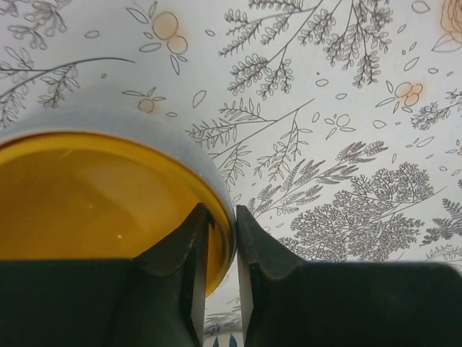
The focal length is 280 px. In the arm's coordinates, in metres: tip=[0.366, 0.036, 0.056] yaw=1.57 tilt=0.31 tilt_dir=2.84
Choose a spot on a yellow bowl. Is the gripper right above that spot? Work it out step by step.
Yellow bowl: pixel (89, 193)
Going straight down, the gripper lands at: (222, 210)
Gap right in the picture ≈ -0.076 m
Gap up in the picture ≈ -0.001 m
Picture right, in the arm's axes = (cos(yaw), sin(yaw)) = (cos(1.57), sin(1.57)) = (0.001, 1.000)
Picture up, in the arm's axes = (-sin(yaw), cos(yaw)) = (-1.000, 0.001)
Move = gap right × picture right + gap up × picture up = -0.076 × (0.001, 1.000) + (-0.001) × (-1.000, 0.001) = (0.001, -0.076) m
New position = tip + move = (0.366, 0.036) + (0.001, -0.076) = (0.367, -0.040) m
Length of the move = √(0.001² + (-0.076)²) = 0.076 m
Lined up (within 0.02 m)? 0.076 ≥ 0.02, so no
